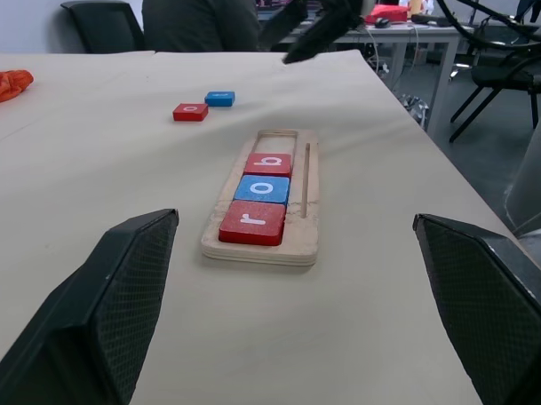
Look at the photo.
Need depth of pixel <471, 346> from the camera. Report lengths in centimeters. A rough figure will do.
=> 7 cm.
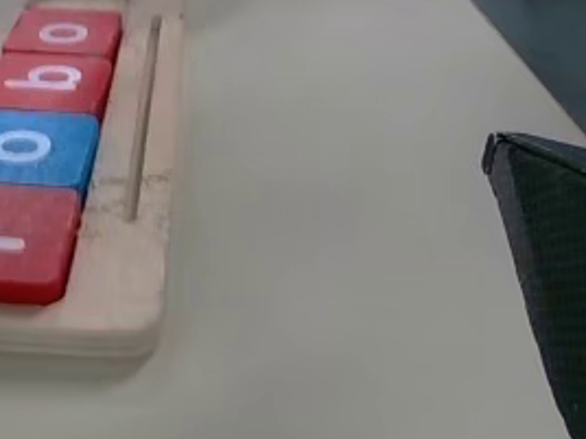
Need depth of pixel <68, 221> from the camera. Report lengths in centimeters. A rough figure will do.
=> 16 cm.
